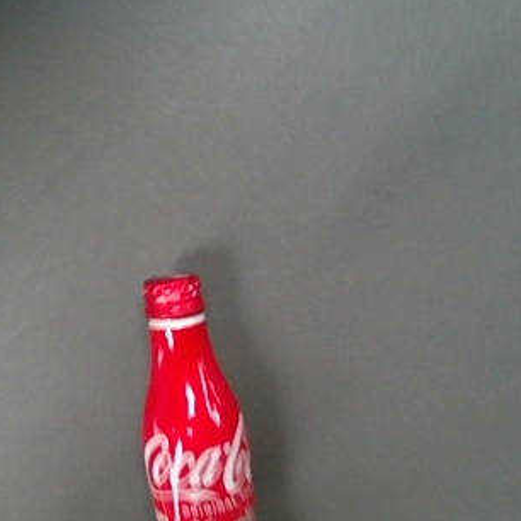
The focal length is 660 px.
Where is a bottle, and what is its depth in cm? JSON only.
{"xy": [194, 428], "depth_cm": 29.2}
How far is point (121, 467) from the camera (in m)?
0.354
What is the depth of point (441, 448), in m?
0.348
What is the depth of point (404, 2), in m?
0.300
